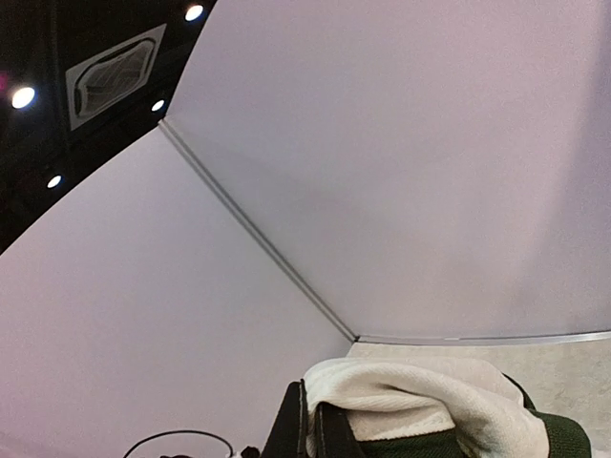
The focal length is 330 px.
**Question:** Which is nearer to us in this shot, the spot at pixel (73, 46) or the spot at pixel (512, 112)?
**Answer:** That would be the spot at pixel (512, 112).

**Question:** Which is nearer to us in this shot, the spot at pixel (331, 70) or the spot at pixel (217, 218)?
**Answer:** That would be the spot at pixel (331, 70).

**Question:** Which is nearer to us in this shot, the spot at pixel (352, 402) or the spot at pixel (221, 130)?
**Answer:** That would be the spot at pixel (352, 402).

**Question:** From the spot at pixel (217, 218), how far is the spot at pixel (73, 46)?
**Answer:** Just about 207.5 cm.

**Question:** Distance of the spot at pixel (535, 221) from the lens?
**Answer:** Maybe 43.6 cm.

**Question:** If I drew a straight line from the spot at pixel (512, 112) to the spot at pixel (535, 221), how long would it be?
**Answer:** Around 18.9 cm, point to point.

